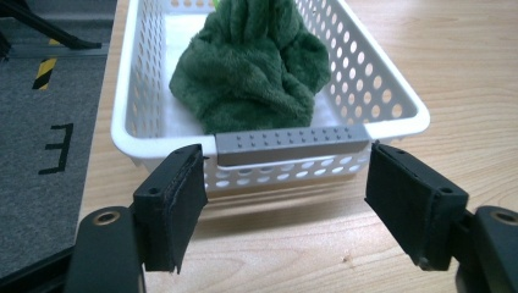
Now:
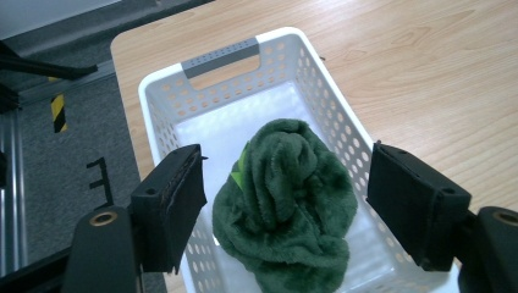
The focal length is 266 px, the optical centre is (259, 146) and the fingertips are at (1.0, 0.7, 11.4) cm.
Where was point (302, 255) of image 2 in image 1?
[260, 78]
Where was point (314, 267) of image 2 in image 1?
[272, 100]
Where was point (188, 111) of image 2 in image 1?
[182, 4]
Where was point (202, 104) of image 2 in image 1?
[196, 2]
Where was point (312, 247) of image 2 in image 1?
[274, 76]
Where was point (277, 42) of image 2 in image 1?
out of view
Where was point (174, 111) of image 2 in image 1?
[167, 0]
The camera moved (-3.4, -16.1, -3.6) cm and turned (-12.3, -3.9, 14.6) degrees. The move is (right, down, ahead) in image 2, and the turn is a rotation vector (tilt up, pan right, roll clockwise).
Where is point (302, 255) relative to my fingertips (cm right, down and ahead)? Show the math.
In image 1: (260, 78)
Lens distortion: small
Without the rotation = (260, 78) rotated by (12.3, 3.9, -14.6) degrees = (253, 13)
Parallax in y = 13 - 255 = -242 px
Pixels from centre = 13 - 146 = -133 px
Depth = (focal length * move down - pixels from centre * move ahead) / parallax = (266 * (-16.1) - (-133) * (-3.6)) / (-242) = (-4282.6 - 478.8) / (-242) = -4761.4 / (-242) = 19.7 cm
Right of the camera = (x - centre x) * depth / focal length = (302 - 259) * 19.7 / 266 = 3.2 cm
Down from the camera = (y - centre y) * depth / focal length = (255 - 146) * 19.7 / 266 = 8.1 cm
From the fingertips = (right, down, depth) - fingertips = (3.2, 8.1, 19.7) - (1.0, 0.7, 11.4) = (2.2, 7.4, 8.3) cm
Would the fingertips close on that exact spot? no
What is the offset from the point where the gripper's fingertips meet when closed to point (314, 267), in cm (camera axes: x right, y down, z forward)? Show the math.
In image 1: (272, 100)
Lens distortion: small
Without the rotation = (272, 100) rotated by (12.3, 3.9, -14.6) degrees = (271, 34)
Parallax in y = 34 - 267 = -233 px
Pixels from centre = 34 - 146 = -112 px
Depth = (focal length * move down - pixels from centre * move ahead) / parallax = (266 * (-16.1) - (-112) * (-3.6)) / (-233) = (-4282.6 - 403.2) / (-233) = -4685.8 / (-233) = 20.1 cm
Right of the camera = (x - centre x) * depth / focal length = (314 - 259) * 20.1 / 266 = 4.2 cm
Down from the camera = (y - centre y) * depth / focal length = (267 - 146) * 20.1 / 266 = 9.1 cm
From the fingertips = (right, down, depth) - fingertips = (4.2, 9.1, 20.1) - (1.0, 0.7, 11.4) = (3.2, 8.4, 8.7) cm
Would the fingertips close on that exact spot? no
